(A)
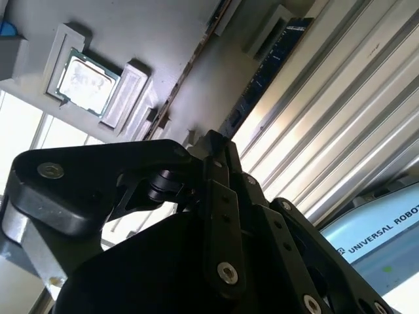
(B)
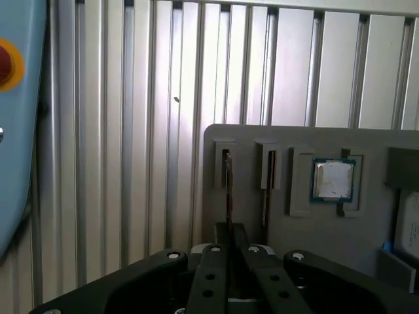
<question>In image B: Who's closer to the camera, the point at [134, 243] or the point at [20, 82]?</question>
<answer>The point at [20, 82].</answer>
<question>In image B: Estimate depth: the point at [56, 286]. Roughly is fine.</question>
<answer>Approx. 23 centimeters.</answer>
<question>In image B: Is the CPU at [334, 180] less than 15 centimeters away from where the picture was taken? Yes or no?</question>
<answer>No.</answer>
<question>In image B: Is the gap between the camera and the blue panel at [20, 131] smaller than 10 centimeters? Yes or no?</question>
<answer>No.</answer>
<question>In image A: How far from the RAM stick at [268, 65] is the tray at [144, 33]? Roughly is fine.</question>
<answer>Approx. 9 centimeters.</answer>
